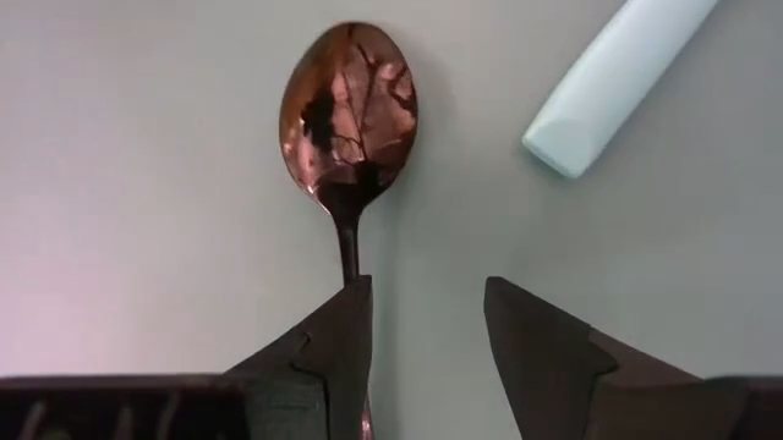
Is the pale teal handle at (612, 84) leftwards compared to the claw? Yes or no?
no
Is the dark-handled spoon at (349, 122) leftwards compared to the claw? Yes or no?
yes
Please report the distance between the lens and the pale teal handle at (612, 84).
0.105 m or so.
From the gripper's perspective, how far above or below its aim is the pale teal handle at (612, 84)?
A correction of 0.054 m up.
